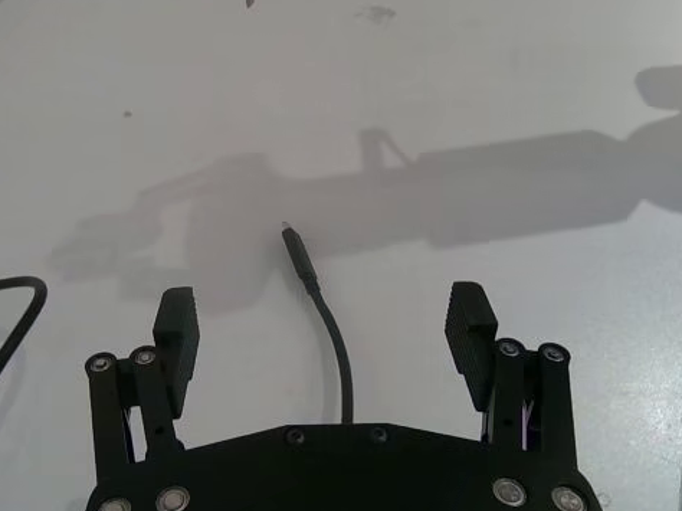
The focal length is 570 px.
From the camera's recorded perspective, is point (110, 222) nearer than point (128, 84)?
Yes

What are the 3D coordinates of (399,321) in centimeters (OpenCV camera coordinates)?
(2.7, 3.1, 26.7)

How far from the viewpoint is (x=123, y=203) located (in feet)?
1.034

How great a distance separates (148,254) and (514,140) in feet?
0.680

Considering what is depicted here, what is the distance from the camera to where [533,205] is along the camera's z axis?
29.7cm

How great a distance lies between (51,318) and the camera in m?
0.279

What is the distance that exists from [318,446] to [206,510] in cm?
2.3

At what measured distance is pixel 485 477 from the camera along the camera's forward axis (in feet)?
0.333

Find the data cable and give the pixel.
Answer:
[341, 353]

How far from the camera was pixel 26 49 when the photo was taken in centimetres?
39.5

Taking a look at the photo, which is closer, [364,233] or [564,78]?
[364,233]

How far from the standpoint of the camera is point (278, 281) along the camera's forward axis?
282 millimetres

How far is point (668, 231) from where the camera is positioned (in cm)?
28.4

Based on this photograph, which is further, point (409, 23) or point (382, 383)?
point (409, 23)

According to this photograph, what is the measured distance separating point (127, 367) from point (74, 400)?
0.138 m

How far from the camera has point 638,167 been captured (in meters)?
0.305

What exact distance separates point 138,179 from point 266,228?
8.6 cm

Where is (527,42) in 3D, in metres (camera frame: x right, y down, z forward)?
(0.115, -0.132, 0.363)
